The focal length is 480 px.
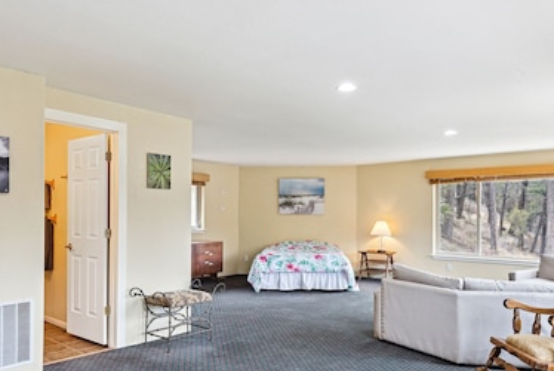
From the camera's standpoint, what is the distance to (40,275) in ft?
11.6

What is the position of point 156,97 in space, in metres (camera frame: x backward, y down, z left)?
(-4.13, -0.75, 1.04)

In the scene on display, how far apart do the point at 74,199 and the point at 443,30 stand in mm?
3741

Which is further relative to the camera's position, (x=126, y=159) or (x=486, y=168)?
(x=486, y=168)

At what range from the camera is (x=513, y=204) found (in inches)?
312

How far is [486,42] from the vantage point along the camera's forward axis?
2909mm

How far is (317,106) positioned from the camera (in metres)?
4.53

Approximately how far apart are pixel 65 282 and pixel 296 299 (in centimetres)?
330

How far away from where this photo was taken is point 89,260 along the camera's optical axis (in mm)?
4568

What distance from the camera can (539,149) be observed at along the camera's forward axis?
23.9 feet

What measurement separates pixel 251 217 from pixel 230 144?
325 cm

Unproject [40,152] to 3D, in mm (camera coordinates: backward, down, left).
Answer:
(-3560, -248, 1782)

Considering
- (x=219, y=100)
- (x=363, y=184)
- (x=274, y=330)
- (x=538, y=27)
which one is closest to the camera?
(x=538, y=27)

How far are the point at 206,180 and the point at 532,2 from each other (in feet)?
23.4

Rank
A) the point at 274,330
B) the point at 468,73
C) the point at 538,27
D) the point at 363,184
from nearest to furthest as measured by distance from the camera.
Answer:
the point at 538,27, the point at 468,73, the point at 274,330, the point at 363,184

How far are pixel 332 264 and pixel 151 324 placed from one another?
3746 millimetres

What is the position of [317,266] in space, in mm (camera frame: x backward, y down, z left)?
(-7718, 1311, -647)

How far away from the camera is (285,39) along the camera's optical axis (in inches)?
111

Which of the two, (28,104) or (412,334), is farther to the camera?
(412,334)

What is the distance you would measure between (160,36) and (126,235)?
2.24 metres

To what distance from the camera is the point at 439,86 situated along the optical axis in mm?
3854

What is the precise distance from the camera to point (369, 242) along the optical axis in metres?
9.45
